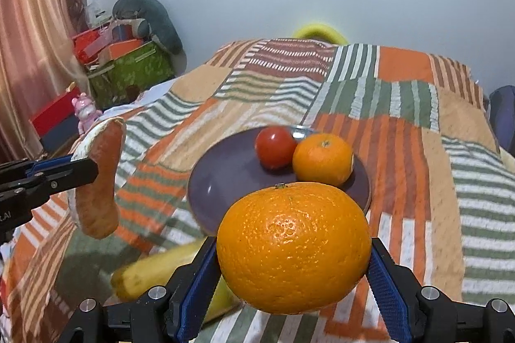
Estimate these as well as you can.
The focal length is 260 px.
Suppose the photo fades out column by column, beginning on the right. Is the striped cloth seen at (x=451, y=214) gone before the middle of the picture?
yes
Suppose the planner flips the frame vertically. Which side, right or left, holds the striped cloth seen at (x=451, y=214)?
right
